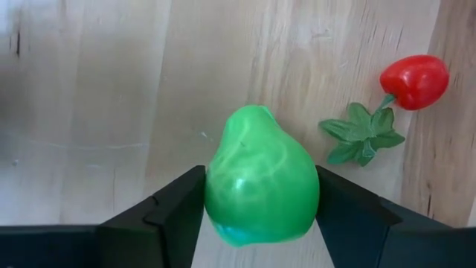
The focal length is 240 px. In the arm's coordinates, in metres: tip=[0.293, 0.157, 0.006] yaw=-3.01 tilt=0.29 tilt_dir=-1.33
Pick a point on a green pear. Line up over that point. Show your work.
Green pear: at (260, 184)
Where the gripper would land: (262, 178)
Error right in the picture ≈ -0.002 m
Error up in the picture ≈ 0.003 m
Picture right, in the arm's axes = (cos(yaw), sin(yaw)) = (cos(-3.01), sin(-3.01)) = (-0.991, -0.131)
Picture up, in the arm's axes = (-sin(yaw), cos(yaw)) = (0.131, -0.991)
Move = error right · picture right + error up · picture up = -0.002 · (-0.991, -0.131) + 0.003 · (0.131, -0.991) = (0.002, -0.003) m
Target = tip + move = (0.293, 0.157) + (0.002, -0.003) = (0.295, 0.154) m
Distance to move = √(0.002² + (-0.003)²) = 0.004 m
Lined up already (within 0.02 m)? 0.004 < 0.02, so yes
